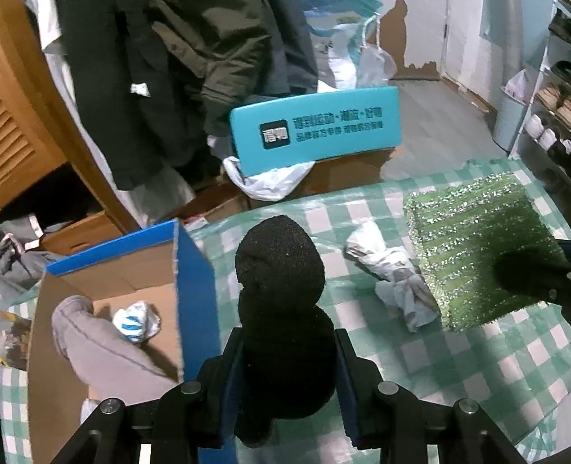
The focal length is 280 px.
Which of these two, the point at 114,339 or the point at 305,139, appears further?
the point at 305,139

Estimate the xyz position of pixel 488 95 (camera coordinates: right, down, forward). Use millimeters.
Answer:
(1234, -895, 1208)

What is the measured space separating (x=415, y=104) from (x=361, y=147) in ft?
3.524

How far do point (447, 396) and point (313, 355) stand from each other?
25.3 centimetres

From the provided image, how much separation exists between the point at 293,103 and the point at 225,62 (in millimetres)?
146

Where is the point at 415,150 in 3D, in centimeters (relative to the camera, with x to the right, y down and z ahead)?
(54.4, -35.9, 104.4)

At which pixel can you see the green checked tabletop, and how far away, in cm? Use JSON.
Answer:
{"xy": [492, 366], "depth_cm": 23.5}

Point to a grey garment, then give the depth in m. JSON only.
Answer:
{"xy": [109, 348], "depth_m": 0.238}

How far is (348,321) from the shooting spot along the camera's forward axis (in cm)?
30.1

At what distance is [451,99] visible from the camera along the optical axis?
1.333 metres

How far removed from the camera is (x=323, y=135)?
0.516 meters

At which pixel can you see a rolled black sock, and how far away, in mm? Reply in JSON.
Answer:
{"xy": [282, 303], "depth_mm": 100}

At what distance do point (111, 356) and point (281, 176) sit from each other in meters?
0.423

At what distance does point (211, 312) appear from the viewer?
0.293 metres

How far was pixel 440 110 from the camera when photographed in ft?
4.099

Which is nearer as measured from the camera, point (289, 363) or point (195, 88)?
point (289, 363)

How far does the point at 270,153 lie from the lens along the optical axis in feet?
1.695

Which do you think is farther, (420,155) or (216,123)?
(420,155)

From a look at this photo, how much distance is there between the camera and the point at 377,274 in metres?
0.324

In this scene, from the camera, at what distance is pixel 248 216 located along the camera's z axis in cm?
38.8

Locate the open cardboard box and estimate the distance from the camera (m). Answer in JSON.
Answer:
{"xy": [195, 285], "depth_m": 0.267}
